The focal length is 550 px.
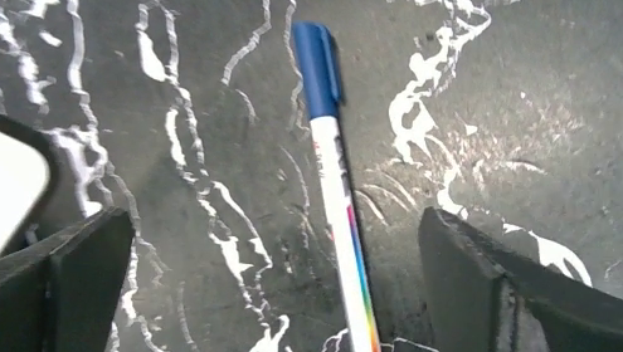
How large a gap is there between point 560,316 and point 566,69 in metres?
0.144

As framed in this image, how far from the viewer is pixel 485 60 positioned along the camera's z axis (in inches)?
7.97

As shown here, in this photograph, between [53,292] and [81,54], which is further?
[81,54]

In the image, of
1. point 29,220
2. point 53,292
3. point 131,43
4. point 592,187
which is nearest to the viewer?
point 53,292

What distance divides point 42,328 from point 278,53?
0.161 m

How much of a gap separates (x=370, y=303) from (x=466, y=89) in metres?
0.087

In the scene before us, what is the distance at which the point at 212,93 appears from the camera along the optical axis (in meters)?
0.238

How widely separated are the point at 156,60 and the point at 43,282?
172 mm

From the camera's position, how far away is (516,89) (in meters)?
0.198

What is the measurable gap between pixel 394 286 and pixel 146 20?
0.540ft

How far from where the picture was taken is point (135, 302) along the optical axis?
241 millimetres

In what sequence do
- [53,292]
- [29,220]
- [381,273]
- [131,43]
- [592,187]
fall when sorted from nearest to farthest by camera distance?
[53,292] → [592,187] → [381,273] → [29,220] → [131,43]

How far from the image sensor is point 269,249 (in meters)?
0.223

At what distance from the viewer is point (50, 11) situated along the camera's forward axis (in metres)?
0.273

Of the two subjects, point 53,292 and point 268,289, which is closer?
point 53,292

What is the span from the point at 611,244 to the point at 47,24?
27.1cm

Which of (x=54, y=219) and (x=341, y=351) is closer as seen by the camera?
(x=341, y=351)

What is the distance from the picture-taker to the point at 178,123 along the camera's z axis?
24.2 centimetres

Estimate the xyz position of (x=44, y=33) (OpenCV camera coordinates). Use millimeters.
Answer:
(-136, -73, 273)

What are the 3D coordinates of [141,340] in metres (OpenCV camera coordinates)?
(-0.074, 0.071, 0.238)

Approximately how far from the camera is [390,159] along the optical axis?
21.0 cm

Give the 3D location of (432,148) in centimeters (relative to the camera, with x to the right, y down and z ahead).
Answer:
(4.5, -1.0, 20.6)

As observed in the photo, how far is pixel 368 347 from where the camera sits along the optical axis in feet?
0.654
